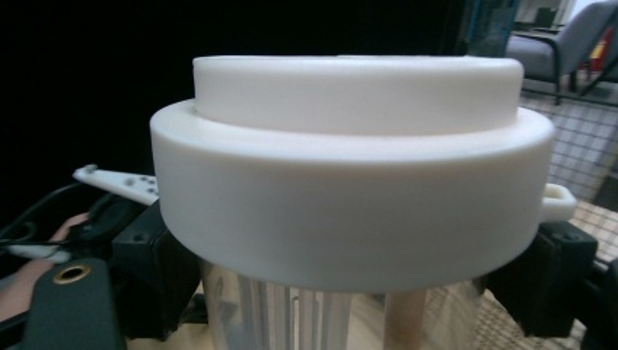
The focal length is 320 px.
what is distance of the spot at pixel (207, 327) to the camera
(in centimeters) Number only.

27.8

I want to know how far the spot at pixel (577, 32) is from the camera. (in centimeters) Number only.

268.4

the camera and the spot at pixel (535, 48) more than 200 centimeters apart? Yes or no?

Yes

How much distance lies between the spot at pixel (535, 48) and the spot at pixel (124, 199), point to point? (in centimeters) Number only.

344.1

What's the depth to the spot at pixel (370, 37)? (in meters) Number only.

1.385

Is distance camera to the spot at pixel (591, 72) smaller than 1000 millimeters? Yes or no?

No

